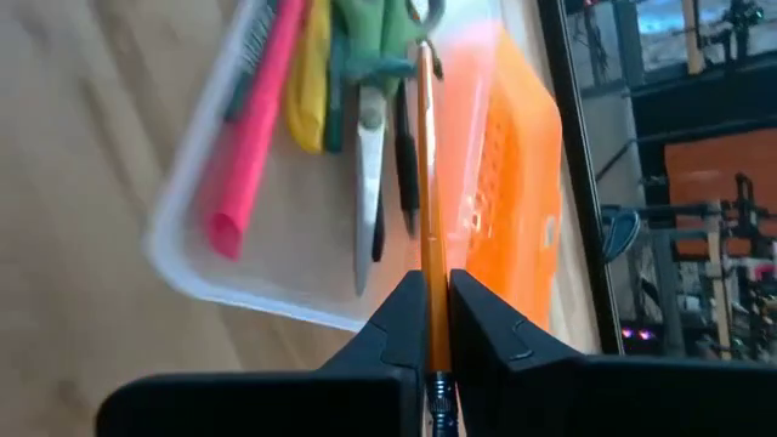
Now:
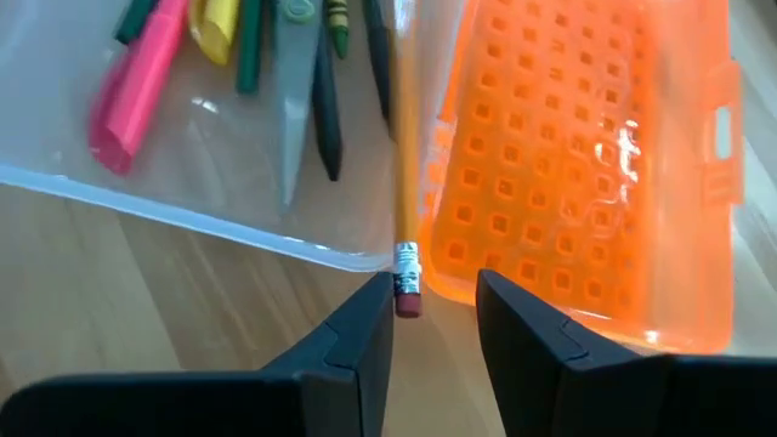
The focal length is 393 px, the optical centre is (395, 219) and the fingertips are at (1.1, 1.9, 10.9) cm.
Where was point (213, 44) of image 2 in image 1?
[311, 134]
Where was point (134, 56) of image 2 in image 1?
[242, 137]
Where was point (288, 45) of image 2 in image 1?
[364, 145]
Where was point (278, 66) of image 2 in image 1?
[358, 156]
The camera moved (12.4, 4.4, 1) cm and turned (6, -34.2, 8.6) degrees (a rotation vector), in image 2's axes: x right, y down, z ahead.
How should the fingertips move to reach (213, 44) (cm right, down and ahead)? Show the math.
In image 1: (311, 134)
Lens distortion: small
Corrected for the turn = (311, 134) rotated by (-6, 34.2, -8.6) degrees = (544, 170)
Disparity in x = 544 - 213 = 331 px
Pixels from centre = 544 - 395 = 149 px
Depth = (focal length * move right - pixels from centre * move ahead) / disparity = (393 * 12.4 - 149 * 1) / 331 = (4873.2 - 149) / 331 = 4724.2 / 331 = 14.3 cm
Right of the camera ~ -6.7 cm
Down from the camera ~ -6.5 cm
Offset = (right, down, depth) - fingertips = (-6.7, -6.5, 14.3) - (1.1, 1.9, 10.9) = (-7.8, -8.4, 3.4) cm
Between the fingers? no
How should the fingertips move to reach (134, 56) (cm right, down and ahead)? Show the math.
In image 1: (242, 137)
Lens distortion: small
Corrected for the turn = (242, 137) rotated by (-6, 34.2, -8.6) degrees = (478, 188)
Disparity in x = 478 - 134 = 344 px
Pixels from centre = 478 - 395 = 83 px
Depth = (focal length * move right - pixels from centre * move ahead) / disparity = (393 * 12.4 - 83 * 1) / 344 = (4873.2 - 83) / 344 = 4790.2 / 344 = 13.9 cm
Right of the camera ~ -9.4 cm
Down from the camera ~ -5.9 cm
Offset = (right, down, depth) - fingertips = (-9.4, -5.9, 13.9) - (1.1, 1.9, 10.9) = (-10.5, -7.8, 3.0) cm
Between the fingers? no
